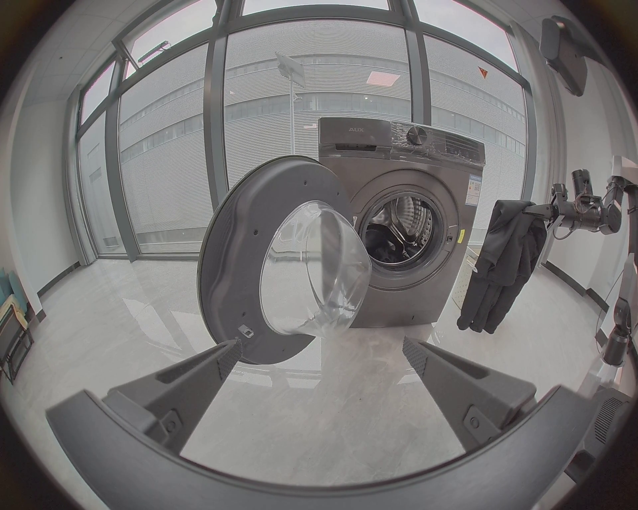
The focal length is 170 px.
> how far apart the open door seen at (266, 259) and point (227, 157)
1.323 m.
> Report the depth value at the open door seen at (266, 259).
0.250 m.
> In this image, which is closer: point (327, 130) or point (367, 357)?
Point (327, 130).
